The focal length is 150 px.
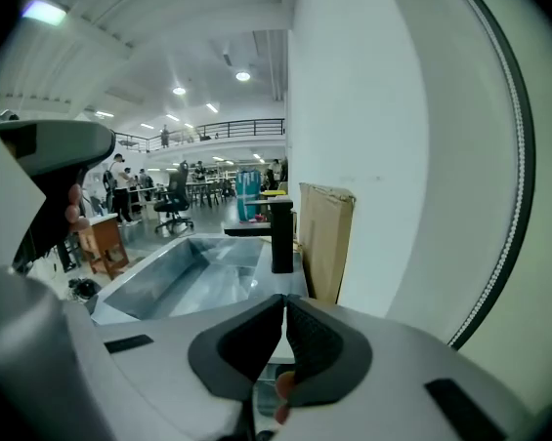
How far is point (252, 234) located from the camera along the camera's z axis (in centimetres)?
33.2

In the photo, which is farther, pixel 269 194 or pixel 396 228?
pixel 269 194

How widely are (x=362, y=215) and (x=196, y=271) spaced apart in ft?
2.08

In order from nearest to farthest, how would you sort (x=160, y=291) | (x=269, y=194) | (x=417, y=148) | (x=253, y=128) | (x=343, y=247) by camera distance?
(x=417, y=148) → (x=343, y=247) → (x=160, y=291) → (x=269, y=194) → (x=253, y=128)

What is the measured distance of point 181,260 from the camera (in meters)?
0.55

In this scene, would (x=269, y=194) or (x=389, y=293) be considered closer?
(x=389, y=293)

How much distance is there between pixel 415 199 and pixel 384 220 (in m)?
0.04

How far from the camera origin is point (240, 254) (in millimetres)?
600

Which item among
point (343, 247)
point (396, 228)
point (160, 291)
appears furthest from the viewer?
point (160, 291)

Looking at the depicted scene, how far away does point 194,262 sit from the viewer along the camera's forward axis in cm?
61.9

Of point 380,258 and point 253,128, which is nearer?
point 380,258

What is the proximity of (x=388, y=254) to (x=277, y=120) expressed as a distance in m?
7.75

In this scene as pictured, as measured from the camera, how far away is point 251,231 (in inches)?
13.01

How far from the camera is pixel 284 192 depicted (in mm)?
2521

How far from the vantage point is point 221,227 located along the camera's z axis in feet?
8.51

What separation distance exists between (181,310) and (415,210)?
0.56 metres

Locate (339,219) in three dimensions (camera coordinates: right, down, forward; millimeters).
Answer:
(79, -2, 174)

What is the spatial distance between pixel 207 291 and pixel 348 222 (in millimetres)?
508

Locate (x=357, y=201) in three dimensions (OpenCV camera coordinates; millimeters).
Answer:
(95, -22, 156)

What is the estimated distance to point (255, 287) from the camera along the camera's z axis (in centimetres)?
31.5

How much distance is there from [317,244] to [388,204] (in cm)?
22.5

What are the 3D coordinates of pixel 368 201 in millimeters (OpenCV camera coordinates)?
(93, -19, 131)

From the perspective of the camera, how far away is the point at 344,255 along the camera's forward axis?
0.600 ft
